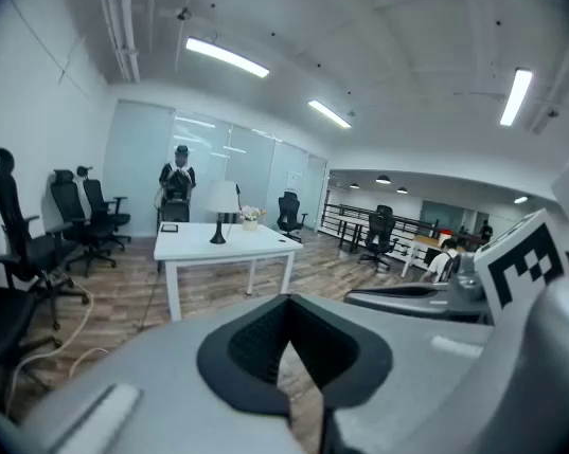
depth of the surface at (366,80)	2.20 m
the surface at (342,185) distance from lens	5.20 m
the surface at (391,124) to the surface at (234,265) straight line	4.29 m
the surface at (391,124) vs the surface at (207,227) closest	The surface at (207,227)
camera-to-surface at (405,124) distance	2.59 m
